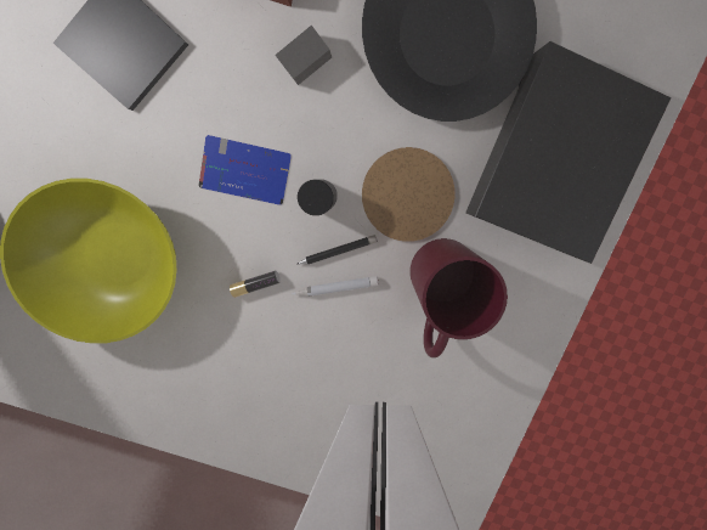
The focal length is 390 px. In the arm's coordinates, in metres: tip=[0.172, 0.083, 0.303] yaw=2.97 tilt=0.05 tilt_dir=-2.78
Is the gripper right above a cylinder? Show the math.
Cylinder: at (317, 197)
Going straight down, the gripper lands at: (371, 241)
Error right in the picture ≈ -0.051 m
Error up in the picture ≈ 0.047 m
Picture right, in the arm's axes = (cos(yaw), sin(yaw)) = (cos(2.97), sin(2.97)) = (-0.985, 0.171)
Picture up, in the arm's axes = (-sin(yaw), cos(yaw)) = (-0.171, -0.985)
Move = error right × picture right + error up × picture up = -0.051 × (-0.985, 0.171) + 0.047 × (-0.171, -0.985) = (0.042, -0.055) m
New position = tip + move = (0.172, 0.083) + (0.042, -0.055) = (0.214, 0.028) m
Length of the move = √(0.042² + (-0.055)²) = 0.069 m
Lined up (within 0.02 m)? 0.069 ≥ 0.02, so no
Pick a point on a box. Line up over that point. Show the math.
Box: at (566, 152)
Going straight down, the gripper lands at: (371, 241)
Error right in the picture ≈ 0.185 m
Error up in the picture ≈ 0.095 m
Picture right, in the arm's axes = (cos(yaw), sin(yaw)) = (cos(2.97), sin(2.97)) = (-0.985, 0.171)
Picture up, in the arm's axes = (-sin(yaw), cos(yaw)) = (-0.171, -0.985)
Move = error right × picture right + error up × picture up = 0.185 × (-0.985, 0.171) + 0.095 × (-0.171, -0.985) = (-0.198, -0.062) m
New position = tip + move = (0.172, 0.083) + (-0.198, -0.062) = (-0.026, 0.021) m
Length of the move = √((-0.198)² + (-0.062)²) = 0.207 m
Already lined up (within 0.02 m)? 0.207 ≥ 0.02, so no
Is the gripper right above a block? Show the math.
Block: at (304, 55)
Going straight down, the gripper lands at: (371, 241)
Error right in the picture ≈ -0.066 m
Error up in the picture ≈ 0.176 m
Picture right, in the arm's axes = (cos(yaw), sin(yaw)) = (cos(2.97), sin(2.97)) = (-0.985, 0.171)
Picture up, in the arm's axes = (-sin(yaw), cos(yaw)) = (-0.171, -0.985)
Move = error right × picture right + error up × picture up = -0.066 × (-0.985, 0.171) + 0.176 × (-0.171, -0.985) = (0.035, -0.185) m
New position = tip + move = (0.172, 0.083) + (0.035, -0.185) = (0.207, -0.102) m
Length of the move = √(0.035² + (-0.185)²) = 0.188 m
Lined up (within 0.02 m)? 0.188 ≥ 0.02, so no
